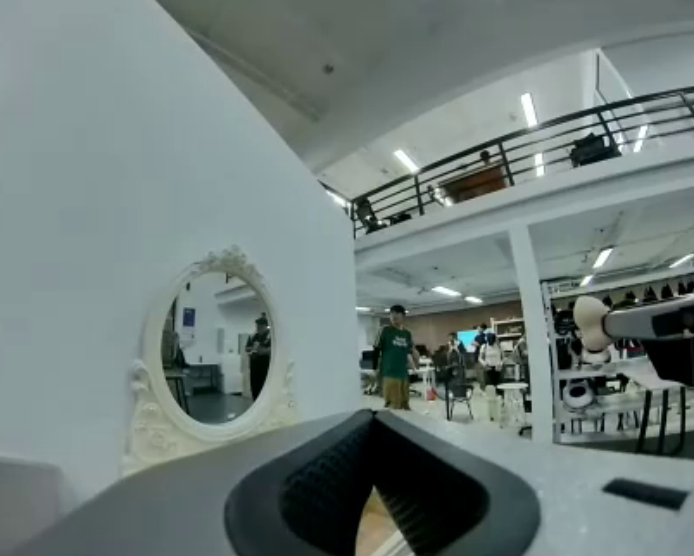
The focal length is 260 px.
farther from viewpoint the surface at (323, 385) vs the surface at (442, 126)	The surface at (442, 126)
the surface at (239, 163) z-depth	1.09 m
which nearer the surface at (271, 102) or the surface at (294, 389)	The surface at (294, 389)
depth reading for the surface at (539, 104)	3.54 m
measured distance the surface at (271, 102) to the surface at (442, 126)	3.28 m
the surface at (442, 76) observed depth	3.28 m
